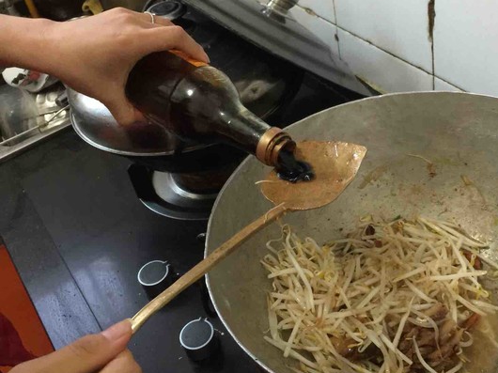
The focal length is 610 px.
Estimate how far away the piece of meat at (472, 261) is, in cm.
80.9
